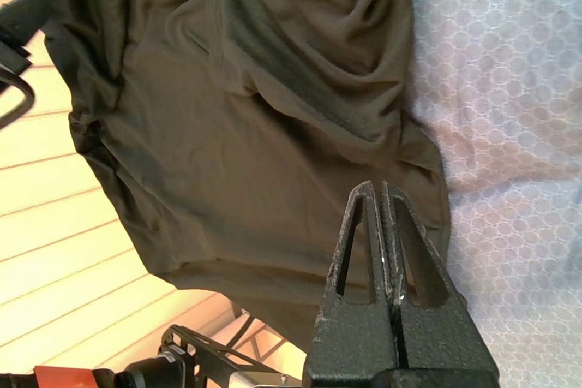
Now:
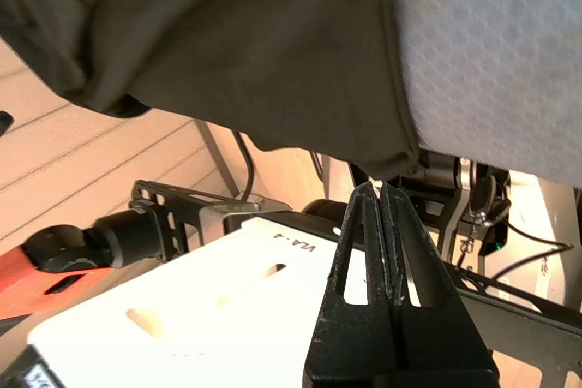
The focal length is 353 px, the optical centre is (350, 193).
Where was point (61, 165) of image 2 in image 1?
[88, 274]
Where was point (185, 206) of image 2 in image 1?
[214, 362]
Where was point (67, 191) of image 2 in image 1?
[84, 299]
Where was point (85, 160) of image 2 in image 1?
[110, 270]
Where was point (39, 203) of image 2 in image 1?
[54, 309]
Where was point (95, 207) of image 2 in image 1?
[102, 316]
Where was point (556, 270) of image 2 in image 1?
out of view
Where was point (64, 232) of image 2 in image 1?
[102, 378]
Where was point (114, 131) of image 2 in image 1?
hidden
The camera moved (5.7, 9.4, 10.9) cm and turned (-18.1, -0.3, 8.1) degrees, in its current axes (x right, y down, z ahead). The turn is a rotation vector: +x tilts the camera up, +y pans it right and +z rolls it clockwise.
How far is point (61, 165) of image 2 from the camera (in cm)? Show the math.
Same point in image 1: (88, 274)
Lens distortion: small
Corrected for the turn = (88, 274) rotated by (18.1, 0.3, -8.1) degrees = (106, 196)
Parallax in x = 106 − 61 = 45 px
Pixels from centre = 106 − 350 = -244 px
Depth = (focal length × move right − pixels from centre × move ahead) / parallax = (353 × 5.7 − (-244) × 10.9) / 45 = (2012.1 − (-2659.6)) / 45 = 4671.7 / 45 = 103.8 cm
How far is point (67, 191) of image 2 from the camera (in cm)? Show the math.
Same point in image 1: (84, 299)
Lens distortion: small
Corrected for the turn = (84, 299) rotated by (18.1, 0.3, -8.1) degrees = (111, 218)
Parallax in x = 111 − 67 = 44 px
Pixels from centre = 111 − 350 = -239 px
Depth = (focal length × move right − pixels from centre × move ahead) / parallax = (353 × 5.7 − (-239) × 10.9) / 44 = (2012.1 − (-2605.1)) / 44 = 4617.2 / 44 = 104.9 cm
